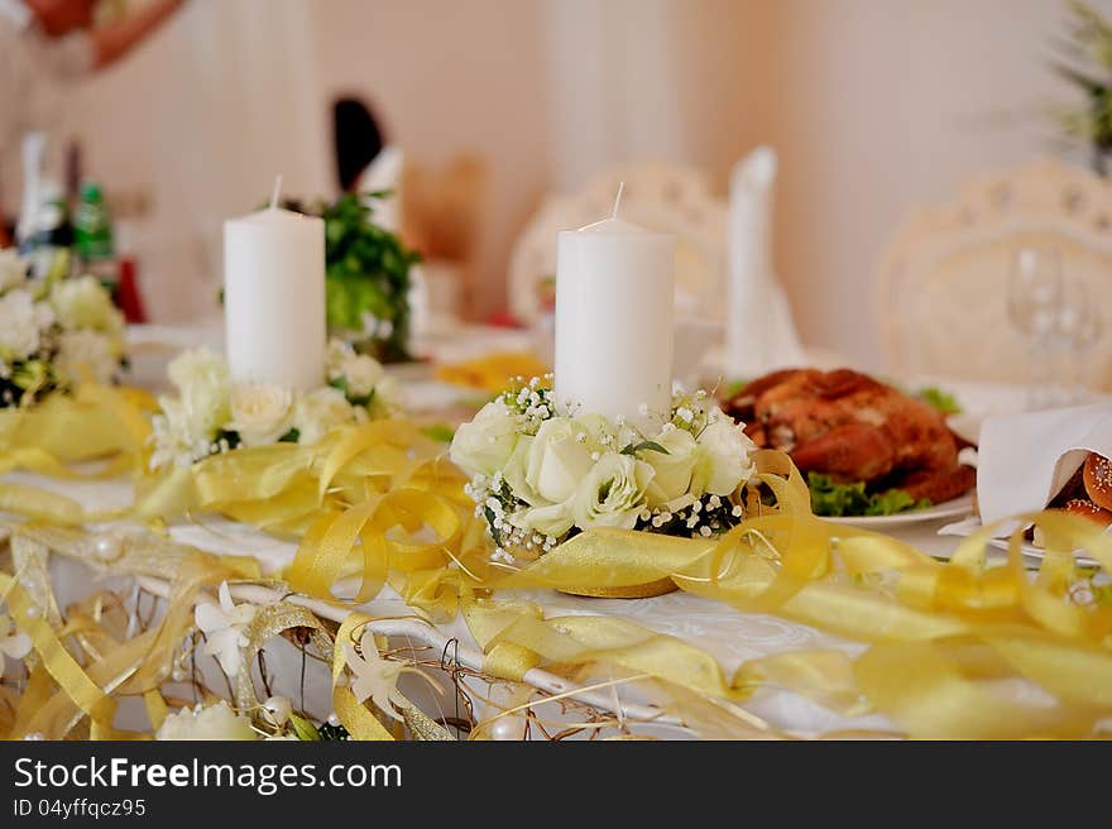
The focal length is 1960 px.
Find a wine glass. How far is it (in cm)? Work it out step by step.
Pixel: (1036, 315)
Edge pixels: (1034, 245), (1041, 407)
Size in the image = √((1041 − 1034)² + (407 − 245)²) = 162 px
Physical size ≈ 16.9 cm
Depth = focal length × physical size / size in the image = 1960 × 16.9 / 162 = 204.5 cm
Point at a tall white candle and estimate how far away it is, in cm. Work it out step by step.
Pixel: (616, 320)
Edge pixels: (613, 219), (616, 416)
Size in the image = √((616 − 613)² + (416 − 219)²) = 197 px
Physical size ≈ 13.8 cm
Depth = focal length × physical size / size in the image = 1960 × 13.8 / 197 = 137.3 cm
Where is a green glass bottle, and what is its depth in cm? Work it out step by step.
Pixel: (95, 236)
Edge pixels: (85, 181), (113, 297)
Size in the image = √((113 − 85)² + (297 − 181)²) = 119 px
Physical size ≈ 13.8 cm
Depth = focal length × physical size / size in the image = 1960 × 13.8 / 119 = 227.3 cm
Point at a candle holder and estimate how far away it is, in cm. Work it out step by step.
Pixel: (600, 474)
Edge pixels: (454, 461), (752, 474)
Size in the image = √((752 − 454)² + (474 − 461)²) = 298 px
Physical size ≈ 20.5 cm
Depth = focal length × physical size / size in the image = 1960 × 20.5 / 298 = 134.8 cm
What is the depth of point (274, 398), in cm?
156.9
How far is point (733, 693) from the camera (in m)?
1.227
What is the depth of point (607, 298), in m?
1.364
